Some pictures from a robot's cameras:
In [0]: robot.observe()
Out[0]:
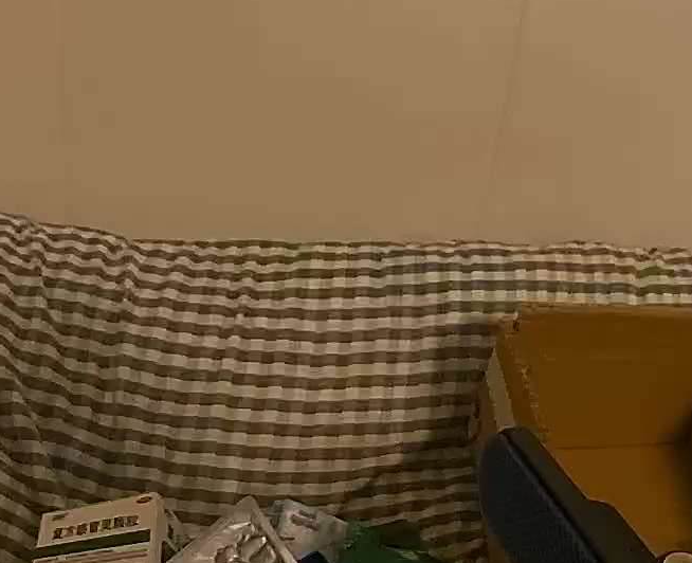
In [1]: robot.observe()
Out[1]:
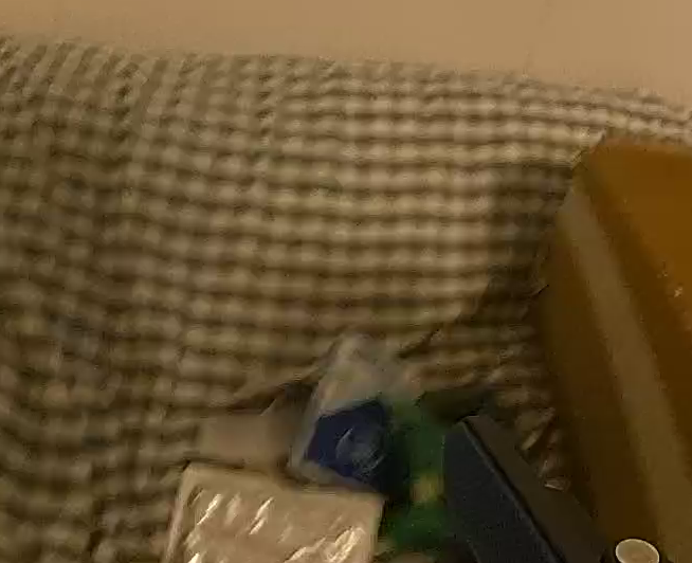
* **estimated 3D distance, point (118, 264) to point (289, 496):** 0.171 metres
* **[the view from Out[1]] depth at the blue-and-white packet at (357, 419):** 0.306 metres
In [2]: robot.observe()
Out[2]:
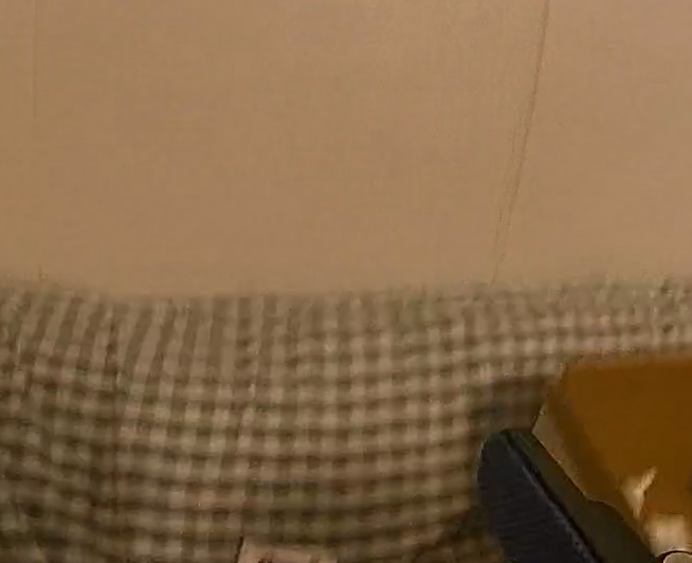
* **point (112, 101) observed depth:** 0.443 metres
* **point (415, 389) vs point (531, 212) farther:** point (531, 212)
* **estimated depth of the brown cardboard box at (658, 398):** 0.422 metres
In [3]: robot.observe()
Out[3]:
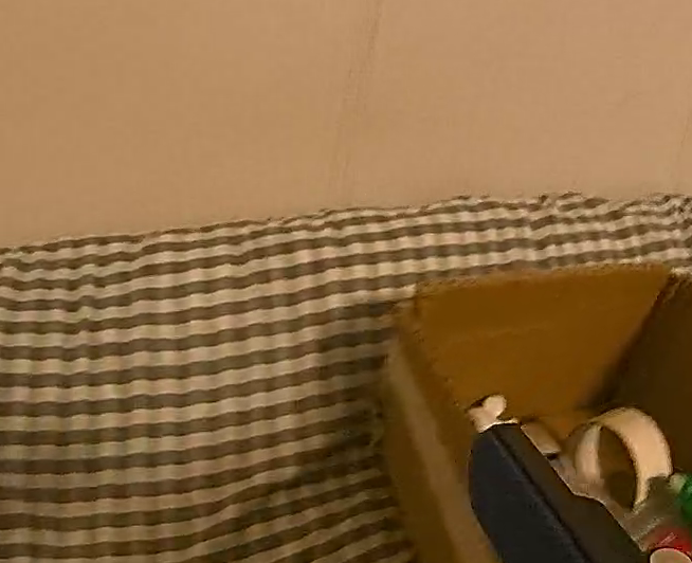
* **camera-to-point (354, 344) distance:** 0.442 metres
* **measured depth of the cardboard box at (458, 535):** 0.306 metres
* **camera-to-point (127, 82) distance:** 0.425 metres
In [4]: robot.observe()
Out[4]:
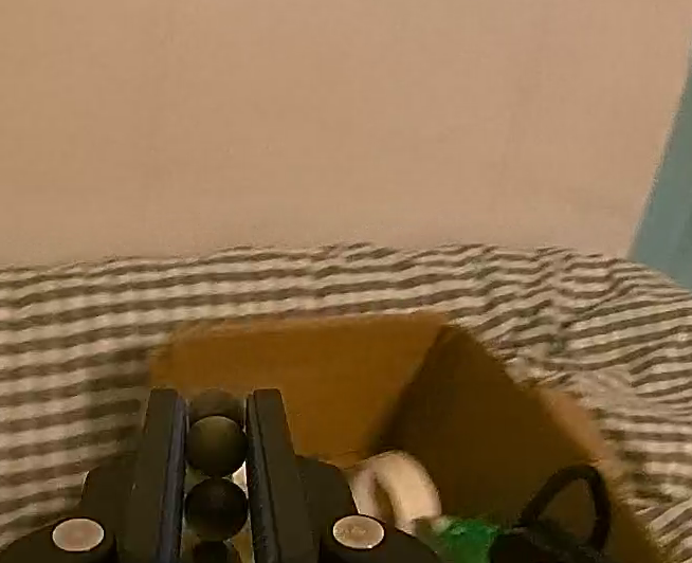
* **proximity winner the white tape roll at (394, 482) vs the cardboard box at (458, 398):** the white tape roll
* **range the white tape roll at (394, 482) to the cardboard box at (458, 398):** 0.094 metres
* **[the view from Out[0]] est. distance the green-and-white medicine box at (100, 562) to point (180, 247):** 0.299 metres
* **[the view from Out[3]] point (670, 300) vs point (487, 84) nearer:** point (670, 300)
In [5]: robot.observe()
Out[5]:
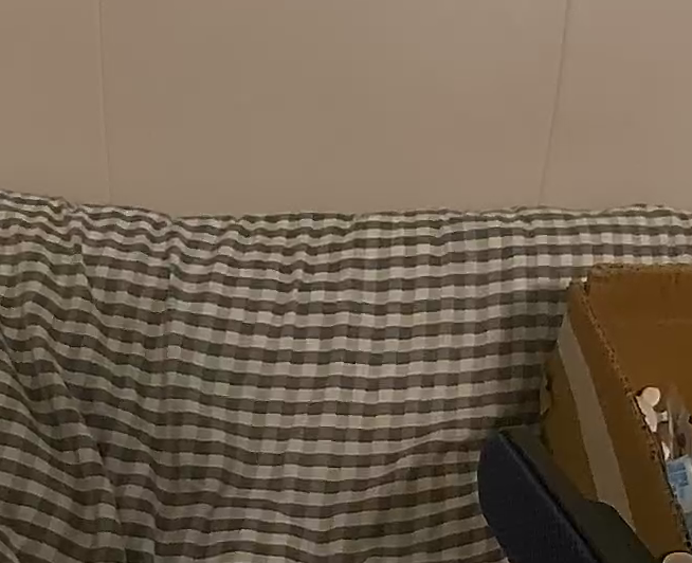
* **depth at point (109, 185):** 0.549 metres
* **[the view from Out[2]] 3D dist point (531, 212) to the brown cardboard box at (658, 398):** 0.197 metres
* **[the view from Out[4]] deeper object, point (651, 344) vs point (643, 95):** point (643, 95)
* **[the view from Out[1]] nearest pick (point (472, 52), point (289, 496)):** point (289, 496)
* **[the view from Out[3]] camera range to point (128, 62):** 0.418 metres
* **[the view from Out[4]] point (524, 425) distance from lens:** 0.424 metres
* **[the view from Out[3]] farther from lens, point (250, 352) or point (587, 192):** point (587, 192)
